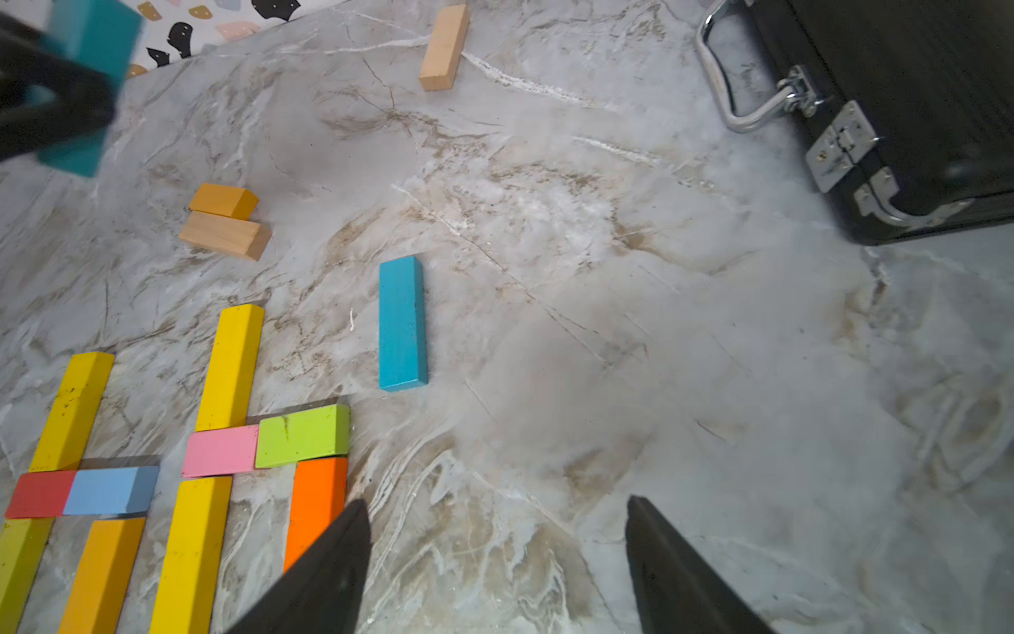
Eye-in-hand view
the loose blue block breadth: 3.3 centimetres.
measured distance the loose blue block near (x=401, y=322) to the black case near (x=906, y=109): 28.9 centimetres.
physical length of the loose blue block: 9.1 centimetres.
the loose blue block distance from lens: 24.7 centimetres.
